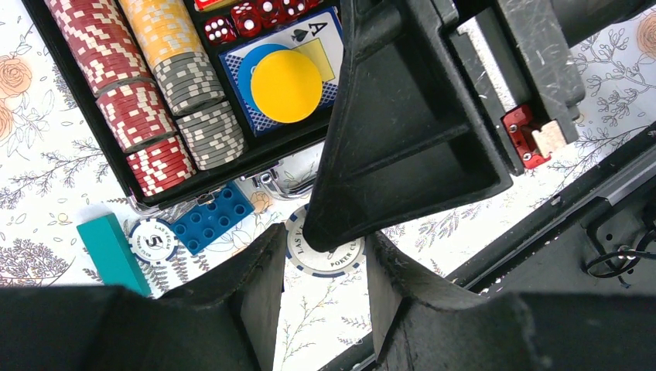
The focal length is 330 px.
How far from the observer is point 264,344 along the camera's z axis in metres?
0.092

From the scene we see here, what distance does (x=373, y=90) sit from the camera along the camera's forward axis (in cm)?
10.8

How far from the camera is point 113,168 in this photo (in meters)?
0.236

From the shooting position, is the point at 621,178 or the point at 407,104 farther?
the point at 621,178

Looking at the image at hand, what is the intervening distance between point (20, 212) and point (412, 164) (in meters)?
0.320

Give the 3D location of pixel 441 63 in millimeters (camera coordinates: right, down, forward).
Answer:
(31, -35, 91)

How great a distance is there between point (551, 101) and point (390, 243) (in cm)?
6.4

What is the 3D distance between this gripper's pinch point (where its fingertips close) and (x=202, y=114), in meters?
0.131

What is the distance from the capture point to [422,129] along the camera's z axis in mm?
110

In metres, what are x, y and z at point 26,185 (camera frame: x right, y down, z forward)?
(-0.245, -0.003, 0.266)

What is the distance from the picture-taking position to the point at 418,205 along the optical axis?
119 millimetres

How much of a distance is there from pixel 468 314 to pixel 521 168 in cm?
7.4

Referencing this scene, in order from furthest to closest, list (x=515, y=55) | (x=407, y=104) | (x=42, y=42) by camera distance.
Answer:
(x=42, y=42)
(x=407, y=104)
(x=515, y=55)

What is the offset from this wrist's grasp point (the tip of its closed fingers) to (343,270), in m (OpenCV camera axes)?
(0.009, 0.019, 0.005)

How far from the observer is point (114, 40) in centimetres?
21.9

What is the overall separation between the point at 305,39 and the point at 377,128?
0.158m

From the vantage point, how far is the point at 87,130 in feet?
0.867

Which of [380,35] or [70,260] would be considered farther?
[70,260]

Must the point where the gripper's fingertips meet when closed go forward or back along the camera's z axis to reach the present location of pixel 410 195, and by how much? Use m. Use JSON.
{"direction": "back", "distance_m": 0.028}

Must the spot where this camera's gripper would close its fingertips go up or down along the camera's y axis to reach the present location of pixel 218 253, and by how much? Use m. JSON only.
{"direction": "down", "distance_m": 0.036}

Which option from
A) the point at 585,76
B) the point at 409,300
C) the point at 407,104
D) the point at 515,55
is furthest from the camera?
the point at 585,76

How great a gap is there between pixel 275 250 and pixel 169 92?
168 mm

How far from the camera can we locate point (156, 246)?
0.908ft

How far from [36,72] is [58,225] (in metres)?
0.122

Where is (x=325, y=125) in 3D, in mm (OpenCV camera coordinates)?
(-3, -45, 235)

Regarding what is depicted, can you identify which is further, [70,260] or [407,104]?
[70,260]

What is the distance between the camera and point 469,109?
9.5 centimetres
